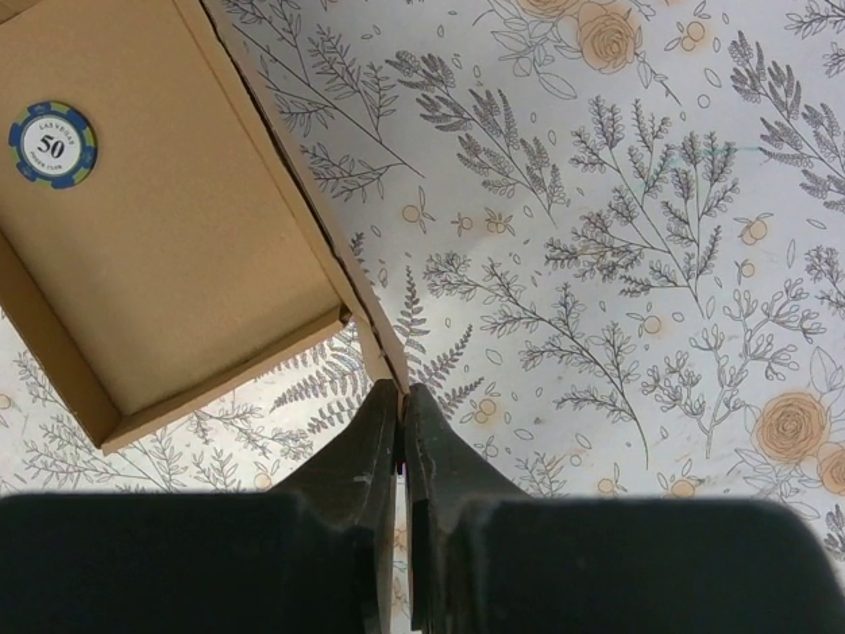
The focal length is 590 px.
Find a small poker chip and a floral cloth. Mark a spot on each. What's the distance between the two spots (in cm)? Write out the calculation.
Small poker chip: at (51, 131), depth ≈ 27.1 cm
Floral cloth: at (640, 174), depth ≈ 28.5 cm
Gap in the image plane ≈ 28.1 cm
Depth gap = 28.5 − 27.1 = 1.4 cm
Straight-line distance = √(gap in the image plane² + depth gap²) = √(28.1² + 1.4²) = 28.1 cm
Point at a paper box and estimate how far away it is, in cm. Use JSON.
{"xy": [170, 273], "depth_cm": 28.6}
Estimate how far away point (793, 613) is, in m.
0.029
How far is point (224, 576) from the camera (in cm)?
3.1
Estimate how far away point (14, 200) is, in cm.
27.7
